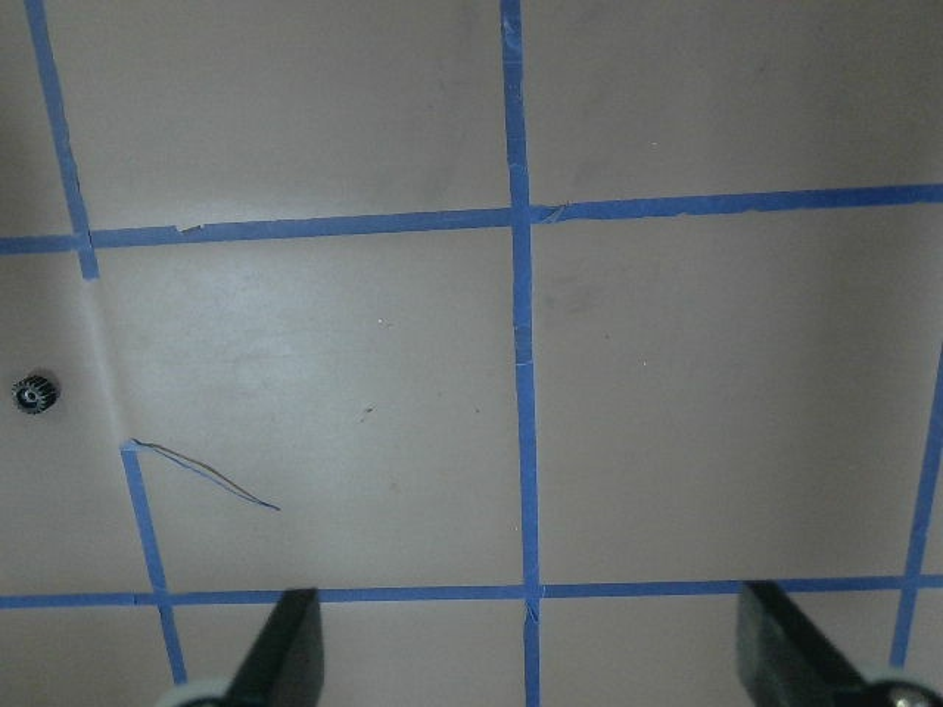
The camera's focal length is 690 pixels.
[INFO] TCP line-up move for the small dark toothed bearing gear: Left: 276 millimeters, then up: 6 millimeters.
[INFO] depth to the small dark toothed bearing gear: 409 millimeters.
